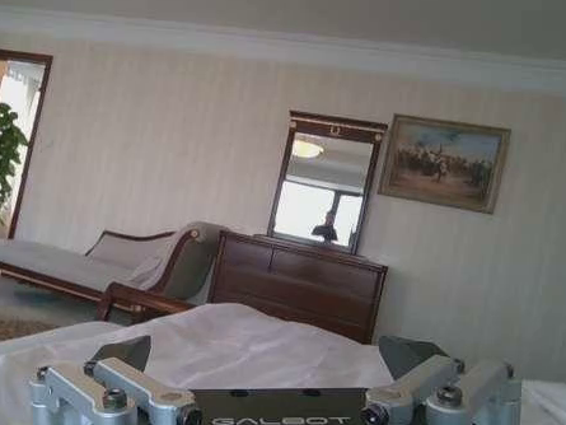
The real-world distance between the surface at (564, 144) and the surface at (80, 307) is approximately 3.63 m.
The distance between the lens and the surface at (80, 307) is 3.71 m.
The straight-line distance between the surface at (107, 131) and the surface at (434, 149) is 2.63 m.
